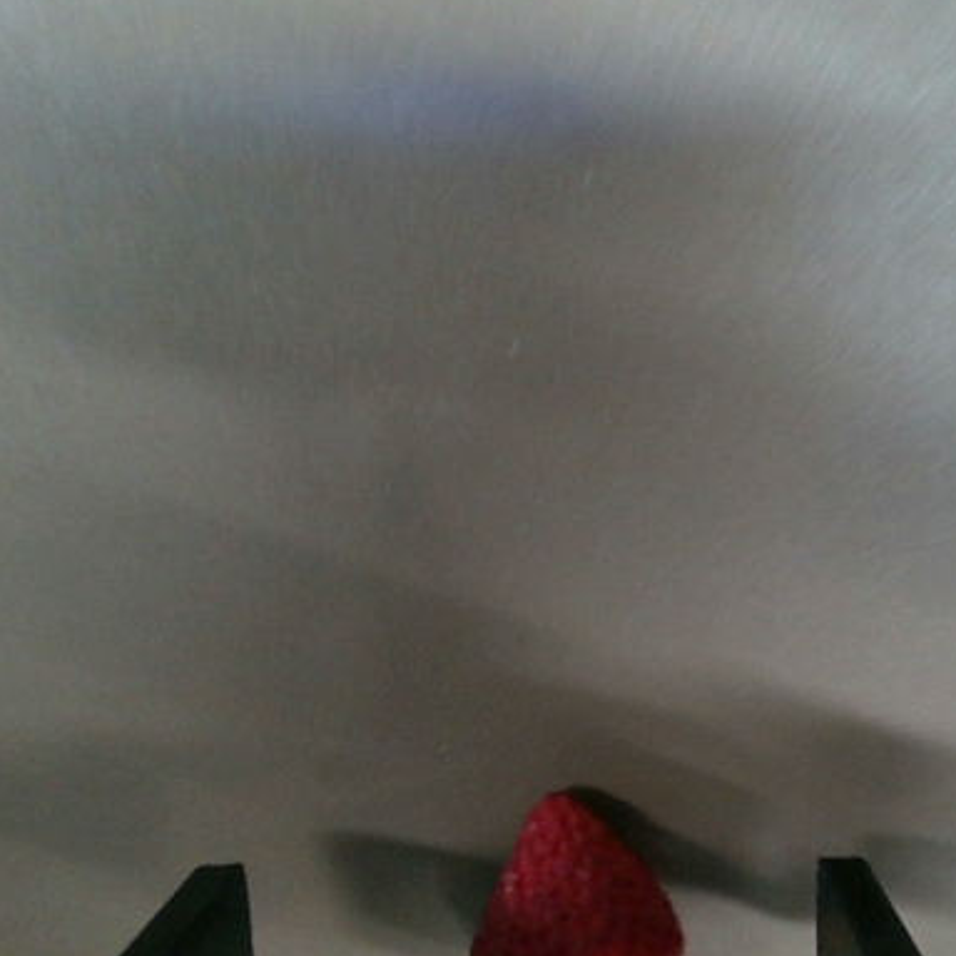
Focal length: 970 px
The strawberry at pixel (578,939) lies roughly 2.8 centimetres from the fingertips.
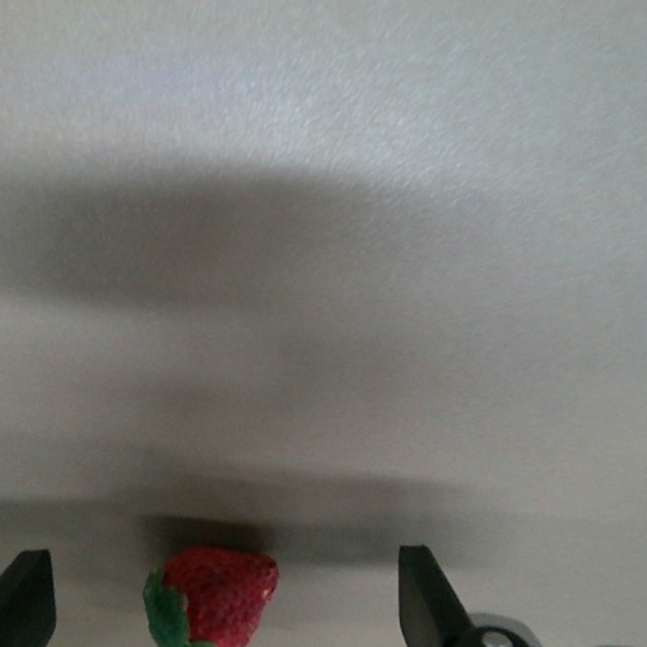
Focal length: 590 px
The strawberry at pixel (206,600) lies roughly 1.3 centimetres from the fingertips.
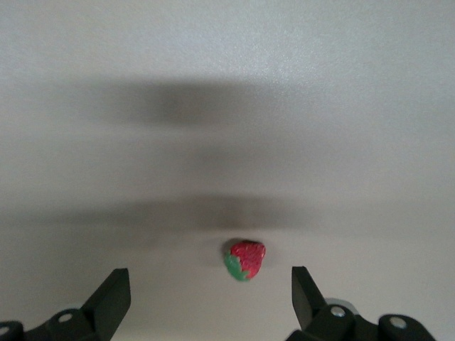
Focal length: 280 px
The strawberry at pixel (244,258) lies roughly 7.7 centimetres from the fingertips.
